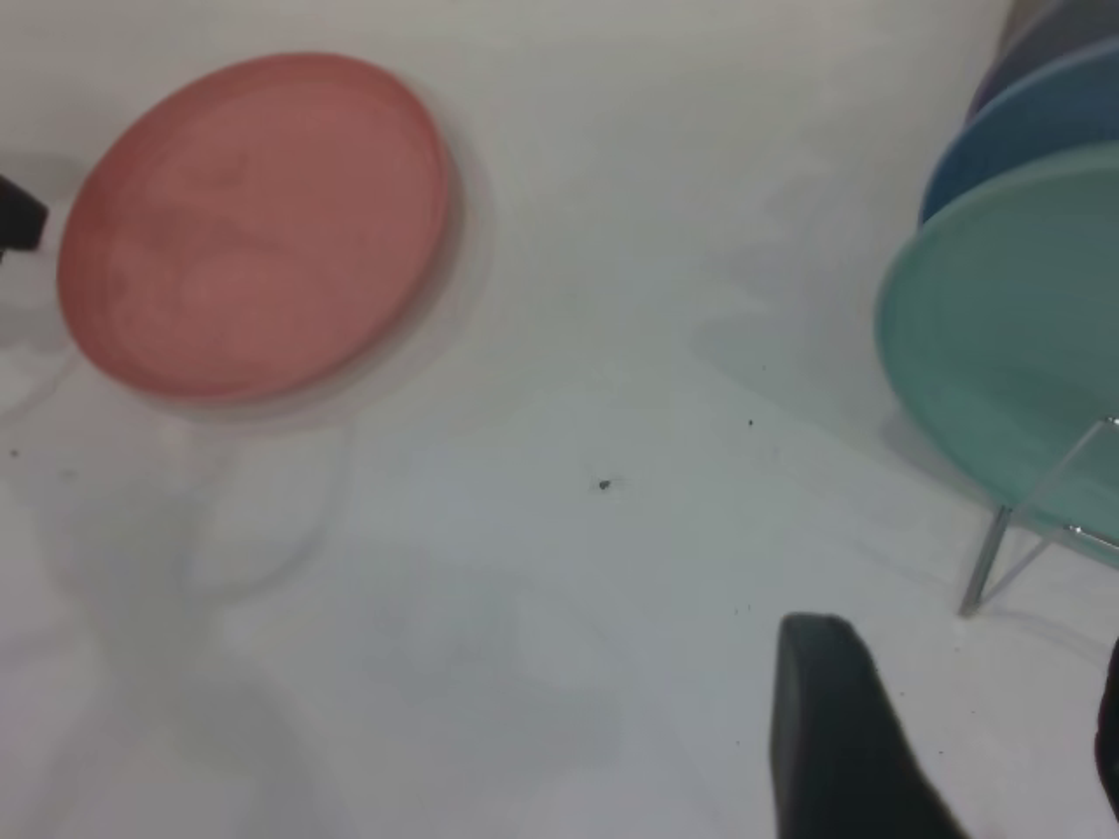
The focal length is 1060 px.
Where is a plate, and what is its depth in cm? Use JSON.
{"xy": [254, 217], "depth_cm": 52.4}
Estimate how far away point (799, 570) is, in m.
0.402
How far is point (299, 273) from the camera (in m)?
0.504
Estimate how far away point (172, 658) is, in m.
0.444
